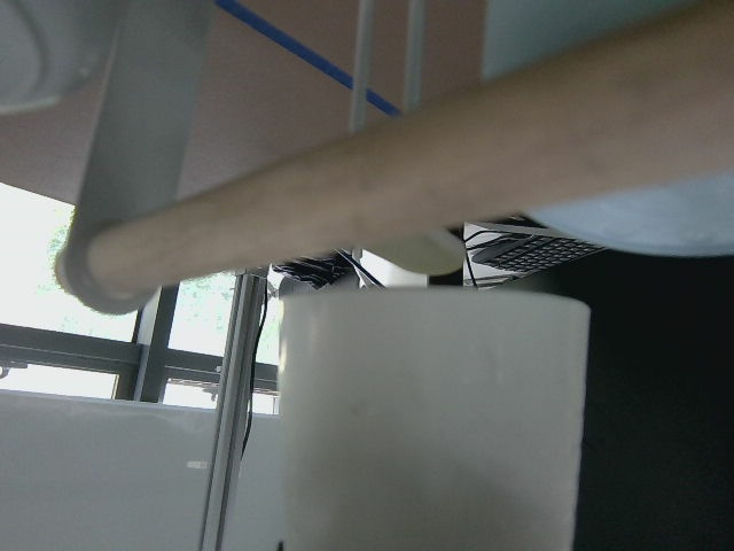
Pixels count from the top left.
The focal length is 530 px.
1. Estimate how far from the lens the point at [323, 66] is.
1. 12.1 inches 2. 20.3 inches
1.
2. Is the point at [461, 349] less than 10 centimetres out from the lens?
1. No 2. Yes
2.
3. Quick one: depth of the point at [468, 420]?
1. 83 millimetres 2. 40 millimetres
1.
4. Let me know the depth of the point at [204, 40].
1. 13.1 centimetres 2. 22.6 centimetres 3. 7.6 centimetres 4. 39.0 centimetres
1.
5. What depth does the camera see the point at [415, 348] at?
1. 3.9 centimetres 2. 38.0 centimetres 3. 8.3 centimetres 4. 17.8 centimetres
3.
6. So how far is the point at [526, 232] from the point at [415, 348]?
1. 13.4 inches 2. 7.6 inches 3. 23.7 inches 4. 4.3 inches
3.
